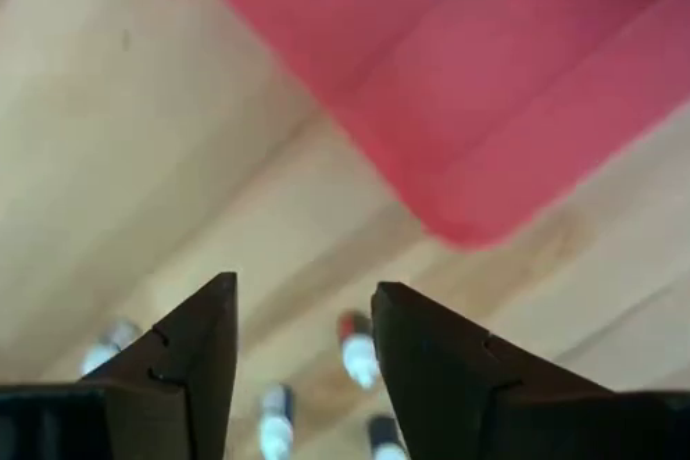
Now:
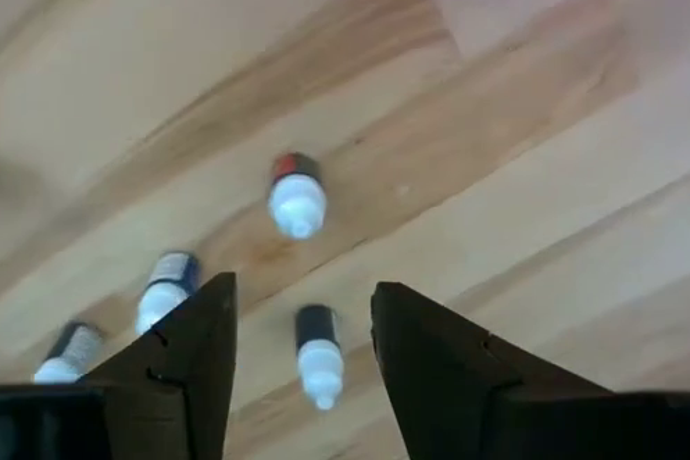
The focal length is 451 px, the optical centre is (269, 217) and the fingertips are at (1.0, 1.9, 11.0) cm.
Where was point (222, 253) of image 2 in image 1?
[309, 386]
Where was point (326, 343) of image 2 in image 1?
[394, 446]
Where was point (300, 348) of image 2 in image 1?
[374, 450]
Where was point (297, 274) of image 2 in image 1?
[365, 395]
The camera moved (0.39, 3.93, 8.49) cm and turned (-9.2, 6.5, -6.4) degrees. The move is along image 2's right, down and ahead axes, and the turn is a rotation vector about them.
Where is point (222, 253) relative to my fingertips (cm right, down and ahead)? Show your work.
Same point in image 1: (309, 386)
Lens distortion: small
Corrected for the turn = (309, 386) rotated by (9.2, -6.5, 6.4) degrees = (243, 308)
Disparity in y = 308 − 253 = 55 px
Pixels from centre = 308 − 217 = 91 px
Depth = (focal length × move down − pixels from centre × move ahead) ÷ disparity = (451 × 3.93 − 91 × 8.49) ÷ 55 = (1772.43 − 772.59) ÷ 55 = 999.84 ÷ 55 = 18.2 cm
Right of the camera = (x − centre x) × depth ÷ focal length = (222 − 269) × 18.2 ÷ 451 = -1.9 cm
Down from the camera = (y − centre y) × depth ÷ focal length = (253 − 217) × 18.2 ÷ 451 = 1.5 cm
From the fingertips = (right, down, depth) − fingertips = (-1.9, 1.5, 18.2) − (1.0, 1.9, 11.0) = (-2.9, -0.4, 7.2) cm
Would the fingertips close on that exact spot? no
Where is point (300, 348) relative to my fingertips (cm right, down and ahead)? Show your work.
Same point in image 1: (374, 450)
Lens distortion: small, but the shift is too small to rely on once the turn is undone
Depth ≈ 18.3 cm
Right of the camera = (x − centre x) × depth ÷ focal length = (300 − 269) × 18.3 ÷ 451 = 1.3 cm
Down from the camera = (y − centre y) × depth ÷ focal length = (348 − 217) × 18.3 ÷ 451 = 5.3 cm
From the fingertips = (right, down, depth) − fingertips = (1.3, 5.3, 18.3) − (1.0, 1.9, 11.0) = (0.3, 3.4, 7.3) cm
Would the fingertips close on that exact spot? no
